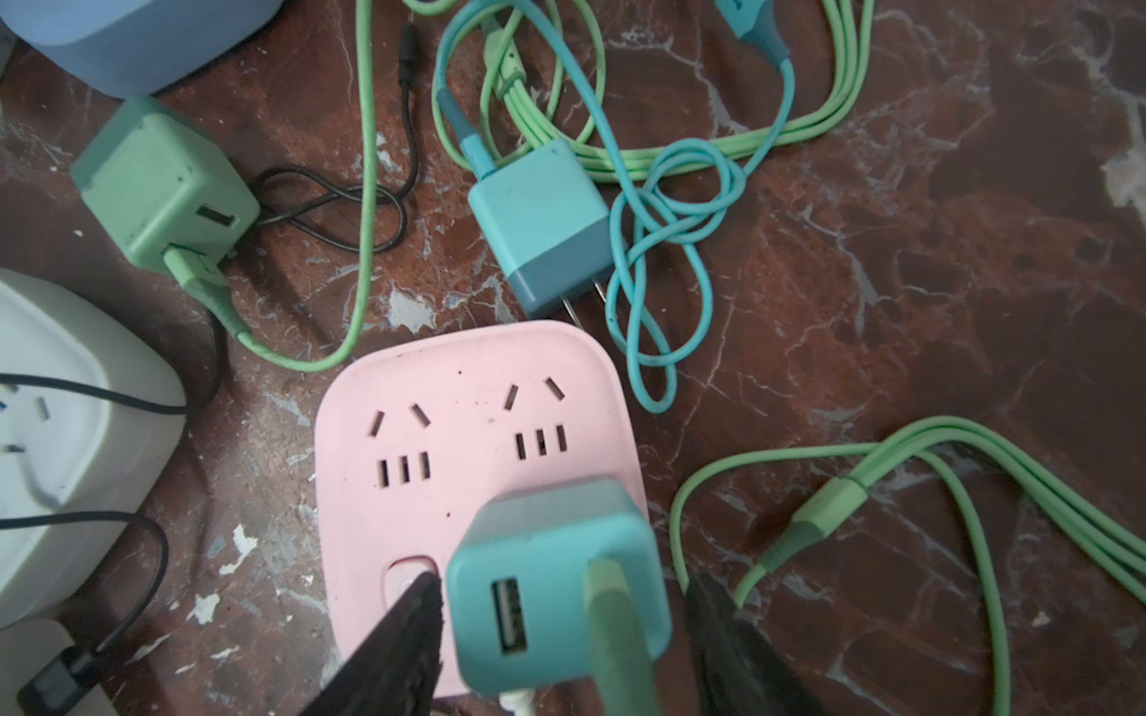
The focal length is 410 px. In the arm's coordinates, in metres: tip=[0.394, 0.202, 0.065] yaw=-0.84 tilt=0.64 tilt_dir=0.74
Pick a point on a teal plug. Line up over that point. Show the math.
Teal plug: pixel (558, 589)
Where the gripper would land: (553, 591)
Offset right in the picture ≈ 0.001 m
Offset up in the picture ≈ 0.007 m
Picture right, in the arm's axes = (cos(yaw), sin(yaw)) = (cos(-0.84), sin(-0.84)) = (0.667, -0.745)
Picture up, in the arm's axes = (-sin(yaw), cos(yaw)) = (0.745, 0.667)
Move = offset right × picture right + offset up × picture up = 0.001 × (0.667, -0.745) + 0.007 × (0.745, 0.667) = (0.006, 0.004) m
Goal = tip + move = (0.394, 0.202) + (0.006, 0.004) = (0.400, 0.206) m
Distance to move = √(0.006² + 0.004²) = 0.007 m
Already lined up (within 0.02 m)? 0.007 < 0.02, so yes
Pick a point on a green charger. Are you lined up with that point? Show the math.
Green charger: pixel (162, 185)
Where the gripper would land: (553, 591)
Offset right in the picture ≈ -0.129 m
Offset up in the picture ≈ 0.110 m
Picture right, in the arm's axes = (cos(yaw), sin(yaw)) = (cos(-0.84), sin(-0.84)) = (0.667, -0.745)
Picture up, in the arm's axes = (-sin(yaw), cos(yaw)) = (0.745, 0.667)
Move = offset right × picture right + offset up × picture up = -0.129 × (0.667, -0.745) + 0.110 × (0.745, 0.667) = (-0.004, 0.169) m
Goal = tip + move = (0.394, 0.202) + (-0.004, 0.169) = (0.390, 0.371) m
Distance to move = √((-0.004)² + 0.169²) = 0.169 m
Lined up (within 0.02 m)? 0.169 ≥ 0.02, so no
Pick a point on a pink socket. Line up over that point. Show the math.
Pink socket: pixel (472, 421)
Where the gripper would land: (553, 591)
Offset right in the picture ≈ -0.025 m
Offset up in the picture ≈ 0.038 m
Picture right, in the arm's axes = (cos(yaw), sin(yaw)) = (cos(-0.84), sin(-0.84)) = (0.667, -0.745)
Picture up, in the arm's axes = (-sin(yaw), cos(yaw)) = (0.745, 0.667)
Move = offset right × picture right + offset up × picture up = -0.025 × (0.667, -0.745) + 0.038 × (0.745, 0.667) = (0.012, 0.044) m
Goal = tip + move = (0.394, 0.202) + (0.012, 0.044) = (0.406, 0.246) m
Distance to move = √(0.012² + 0.044²) = 0.046 m
Already lined up (within 0.02 m)? 0.046 ≥ 0.02, so no
